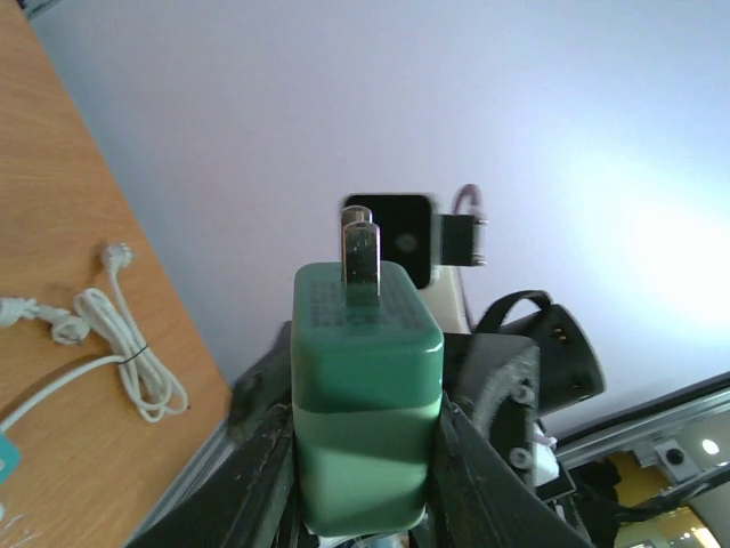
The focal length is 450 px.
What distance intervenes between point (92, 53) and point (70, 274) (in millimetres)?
396

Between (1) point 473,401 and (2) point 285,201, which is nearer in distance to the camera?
(1) point 473,401

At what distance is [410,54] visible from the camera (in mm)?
648

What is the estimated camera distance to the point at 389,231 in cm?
19.7

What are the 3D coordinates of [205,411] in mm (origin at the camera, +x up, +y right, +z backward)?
(-198, -219, -625)

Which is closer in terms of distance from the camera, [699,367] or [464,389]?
[464,389]

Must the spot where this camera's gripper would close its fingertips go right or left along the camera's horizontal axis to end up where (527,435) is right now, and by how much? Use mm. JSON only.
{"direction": "right", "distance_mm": 59}

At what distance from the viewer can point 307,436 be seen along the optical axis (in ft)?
0.244

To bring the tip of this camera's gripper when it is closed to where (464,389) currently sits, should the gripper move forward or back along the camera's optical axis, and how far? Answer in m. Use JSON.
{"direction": "forward", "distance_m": 0.027}

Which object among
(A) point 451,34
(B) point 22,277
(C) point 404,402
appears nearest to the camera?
(C) point 404,402

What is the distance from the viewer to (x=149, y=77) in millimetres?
683

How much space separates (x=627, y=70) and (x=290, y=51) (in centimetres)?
49.0

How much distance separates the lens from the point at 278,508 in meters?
0.078

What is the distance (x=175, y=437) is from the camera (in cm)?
54.6

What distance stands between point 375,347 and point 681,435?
2.842 ft

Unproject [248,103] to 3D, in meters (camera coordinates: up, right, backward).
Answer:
(0.254, -0.172, -0.677)

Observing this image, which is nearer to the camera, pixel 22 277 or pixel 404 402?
pixel 404 402

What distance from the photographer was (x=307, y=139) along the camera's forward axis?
2.228 ft

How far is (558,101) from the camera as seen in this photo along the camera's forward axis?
648 millimetres

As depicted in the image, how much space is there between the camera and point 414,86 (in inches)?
25.79

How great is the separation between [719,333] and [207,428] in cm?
79.0

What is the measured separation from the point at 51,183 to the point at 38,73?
7.38 inches

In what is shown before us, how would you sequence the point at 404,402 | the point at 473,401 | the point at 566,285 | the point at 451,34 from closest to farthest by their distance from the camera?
1. the point at 404,402
2. the point at 473,401
3. the point at 451,34
4. the point at 566,285

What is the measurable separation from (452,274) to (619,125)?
0.602 m

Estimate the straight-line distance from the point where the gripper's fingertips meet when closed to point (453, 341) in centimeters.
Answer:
8.9

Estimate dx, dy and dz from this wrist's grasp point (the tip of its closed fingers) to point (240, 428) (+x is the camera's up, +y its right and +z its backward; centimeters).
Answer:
(-0.9, -3.4, -2.6)

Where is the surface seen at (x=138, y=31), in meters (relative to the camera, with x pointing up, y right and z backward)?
(0.364, -0.340, -0.674)
